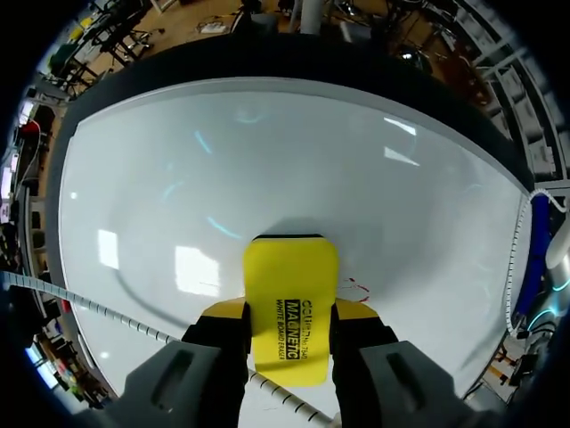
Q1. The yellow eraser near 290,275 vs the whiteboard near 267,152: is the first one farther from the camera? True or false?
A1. false

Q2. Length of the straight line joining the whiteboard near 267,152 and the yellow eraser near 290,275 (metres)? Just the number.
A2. 0.077

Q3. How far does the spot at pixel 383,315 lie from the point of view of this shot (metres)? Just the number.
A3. 0.120

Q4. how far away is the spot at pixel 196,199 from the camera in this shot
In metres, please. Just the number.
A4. 0.116

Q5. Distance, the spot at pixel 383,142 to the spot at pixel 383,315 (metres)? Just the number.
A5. 0.132

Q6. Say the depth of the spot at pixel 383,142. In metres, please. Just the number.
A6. 0.117

